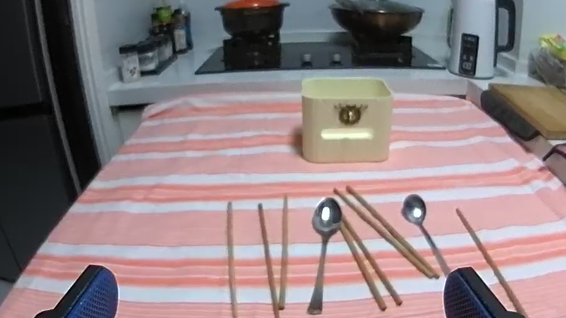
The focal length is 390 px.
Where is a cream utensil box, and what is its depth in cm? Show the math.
Pixel: (346, 112)
Opposite edges: (302, 120), (391, 120)
Span in the image = 391 − 302 = 89 px
Physical span ≈ 15.9 cm
Distance from the camera = focal length × physical span ÷ span in the image = 390 × 15.9 ÷ 89 = 69.7 cm
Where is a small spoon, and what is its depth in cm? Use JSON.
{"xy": [413, 209], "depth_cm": 53.7}
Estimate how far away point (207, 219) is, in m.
0.567
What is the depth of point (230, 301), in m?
0.418
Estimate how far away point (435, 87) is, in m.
1.007
